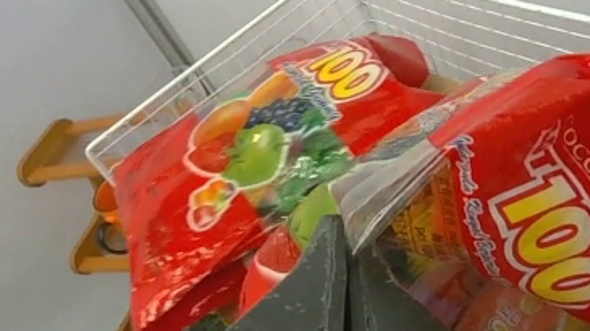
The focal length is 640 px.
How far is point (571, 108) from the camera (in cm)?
15.5
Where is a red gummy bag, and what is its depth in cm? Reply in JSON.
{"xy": [207, 186], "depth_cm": 29.7}
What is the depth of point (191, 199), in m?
0.296
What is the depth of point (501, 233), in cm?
15.7
